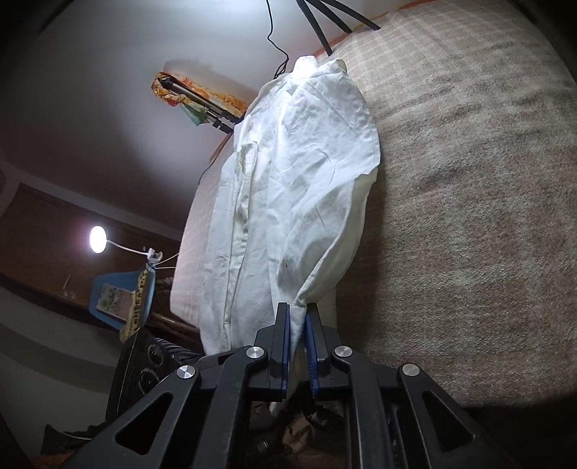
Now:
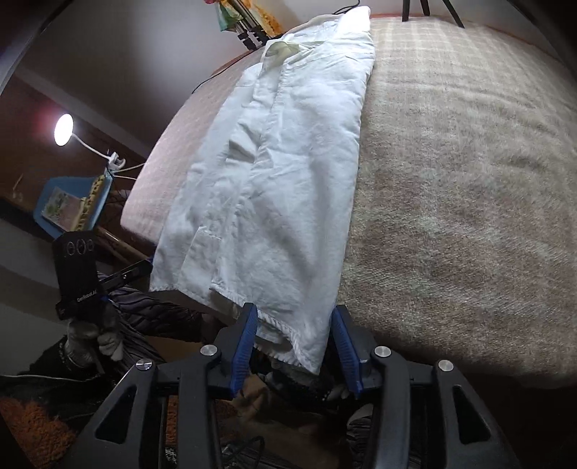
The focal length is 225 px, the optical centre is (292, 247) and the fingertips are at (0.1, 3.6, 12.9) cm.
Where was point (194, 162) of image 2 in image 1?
[205, 263]
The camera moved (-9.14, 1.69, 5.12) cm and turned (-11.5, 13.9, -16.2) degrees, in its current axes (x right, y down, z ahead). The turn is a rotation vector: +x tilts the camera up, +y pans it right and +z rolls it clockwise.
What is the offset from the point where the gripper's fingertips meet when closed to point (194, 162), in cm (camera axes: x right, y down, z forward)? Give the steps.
In image 1: (205, 263)
Lens distortion: too large to triangulate
Depth by eye ≈ 26.5 cm
Right of the camera ≈ -13.1 cm
Down from the camera ≈ -11.3 cm
From the fingertips = (right, down, depth) − fingertips = (-13.1, -11.3, 26.5) − (0.1, 3.6, 12.9) = (-13.2, -14.9, 13.6) cm
Between the fingers? no
